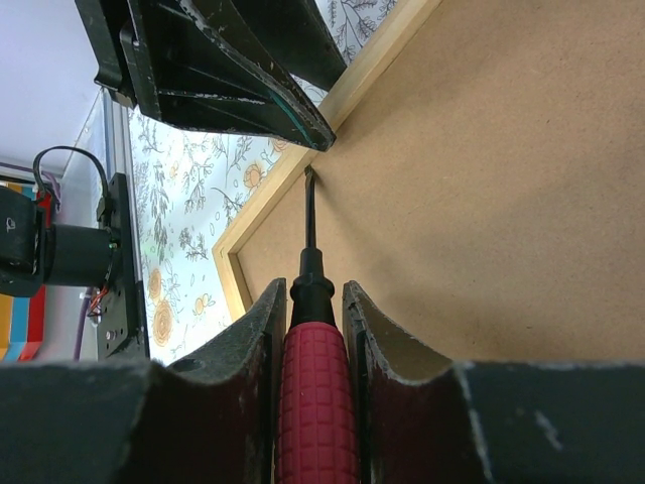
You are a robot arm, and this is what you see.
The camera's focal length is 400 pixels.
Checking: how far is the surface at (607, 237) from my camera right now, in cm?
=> The depth is 11.5 cm.
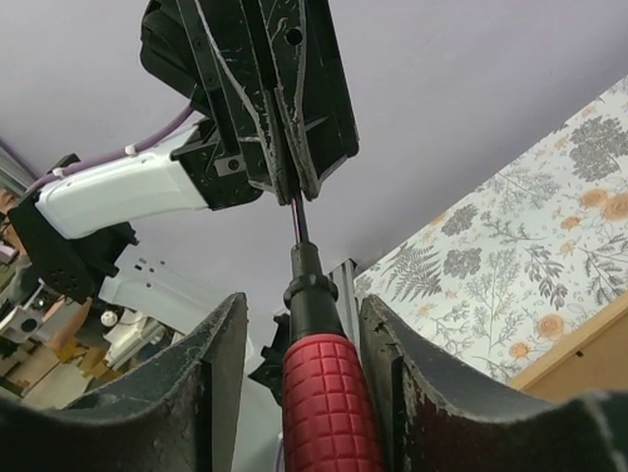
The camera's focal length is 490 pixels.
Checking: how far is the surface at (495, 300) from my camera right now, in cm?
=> The depth is 57.4 cm.
